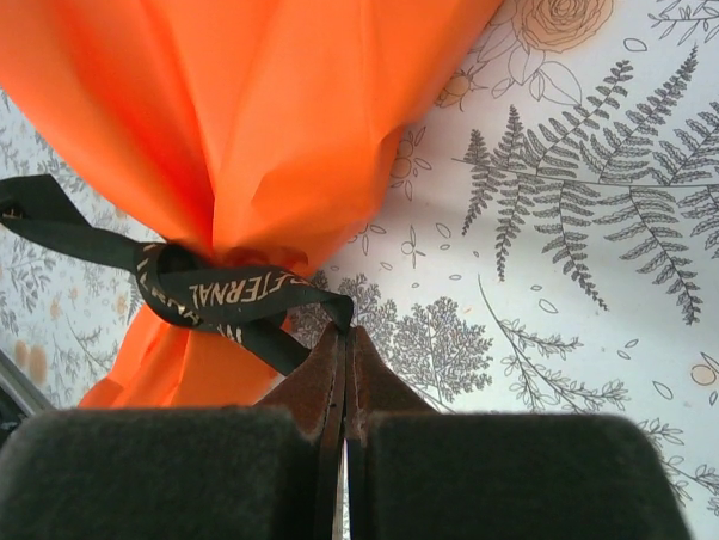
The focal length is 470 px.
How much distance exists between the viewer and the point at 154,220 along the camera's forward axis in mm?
205

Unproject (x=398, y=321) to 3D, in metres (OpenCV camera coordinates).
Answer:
(0.020, 0.027, 0.241)

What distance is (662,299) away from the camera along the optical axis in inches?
7.06

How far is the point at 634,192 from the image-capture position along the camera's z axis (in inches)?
7.29

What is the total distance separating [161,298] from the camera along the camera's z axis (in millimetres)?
199

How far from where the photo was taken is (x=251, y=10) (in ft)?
0.638

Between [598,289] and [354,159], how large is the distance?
0.112m

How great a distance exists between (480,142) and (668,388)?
0.420ft

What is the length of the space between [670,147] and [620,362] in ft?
0.279

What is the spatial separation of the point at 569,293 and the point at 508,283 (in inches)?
1.01

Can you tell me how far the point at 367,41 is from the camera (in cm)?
16.3

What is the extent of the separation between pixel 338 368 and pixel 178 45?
174mm

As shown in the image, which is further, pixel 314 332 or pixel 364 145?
pixel 314 332

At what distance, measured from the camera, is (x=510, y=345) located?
21.0 cm

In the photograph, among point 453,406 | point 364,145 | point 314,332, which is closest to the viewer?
point 364,145

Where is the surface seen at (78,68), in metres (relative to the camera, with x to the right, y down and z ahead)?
(-0.119, -0.085, 0.196)

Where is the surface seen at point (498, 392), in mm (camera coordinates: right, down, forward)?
(63, 55, 212)

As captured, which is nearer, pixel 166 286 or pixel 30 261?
pixel 166 286

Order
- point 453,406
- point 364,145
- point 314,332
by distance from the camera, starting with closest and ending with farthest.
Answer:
point 364,145 < point 453,406 < point 314,332

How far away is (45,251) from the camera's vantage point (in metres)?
0.457

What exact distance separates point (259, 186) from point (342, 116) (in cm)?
4.1

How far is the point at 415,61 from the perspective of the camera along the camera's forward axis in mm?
165

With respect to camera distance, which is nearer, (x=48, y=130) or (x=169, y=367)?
(x=48, y=130)
